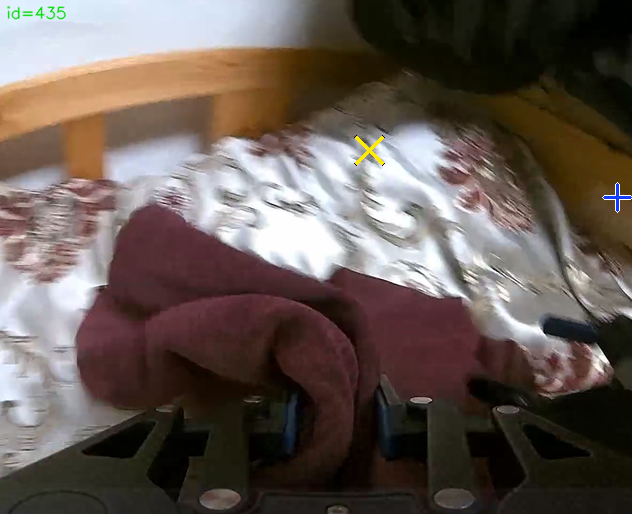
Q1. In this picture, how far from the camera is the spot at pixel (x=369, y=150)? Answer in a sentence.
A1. From the lens, the spot at pixel (x=369, y=150) is about 0.450 m away.

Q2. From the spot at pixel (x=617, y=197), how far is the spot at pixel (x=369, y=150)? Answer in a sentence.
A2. From the spot at pixel (x=617, y=197) to the spot at pixel (x=369, y=150) it is 0.341 m.

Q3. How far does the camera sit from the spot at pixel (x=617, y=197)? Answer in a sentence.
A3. The spot at pixel (x=617, y=197) appears at a camera distance of 0.423 m.

